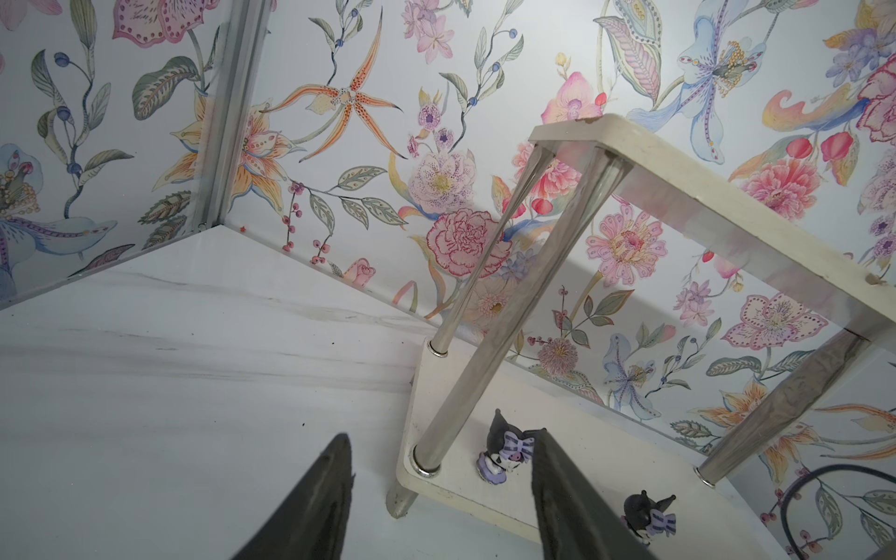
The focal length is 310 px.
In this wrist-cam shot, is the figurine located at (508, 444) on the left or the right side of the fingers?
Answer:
right
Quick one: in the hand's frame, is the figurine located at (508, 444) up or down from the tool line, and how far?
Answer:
0.158 metres down
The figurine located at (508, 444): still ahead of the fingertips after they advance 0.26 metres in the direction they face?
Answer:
no
